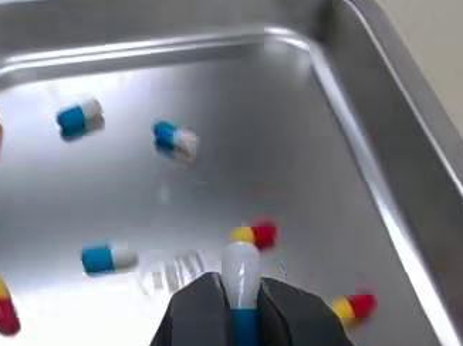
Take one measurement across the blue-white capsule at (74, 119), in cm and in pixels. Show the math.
Actual size ~ 2.1 cm
Opposite edges: (59, 127), (101, 108)
Size in the image = sqrt((101 - 59)**2 + (127 - 108)**2) = 46 px
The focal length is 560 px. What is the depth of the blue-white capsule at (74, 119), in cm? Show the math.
Distance from the camera = focal length * actual size / size in the image = 560 * 2.1 / 46 = 25.6 cm
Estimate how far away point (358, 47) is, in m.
0.242
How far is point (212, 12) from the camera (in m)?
0.266
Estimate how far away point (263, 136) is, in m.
0.239
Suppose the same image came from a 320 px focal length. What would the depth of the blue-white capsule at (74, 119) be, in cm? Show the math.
Distance from the camera = focal length * actual size / size in the image = 320 * 2.1 / 46 = 14.6 cm
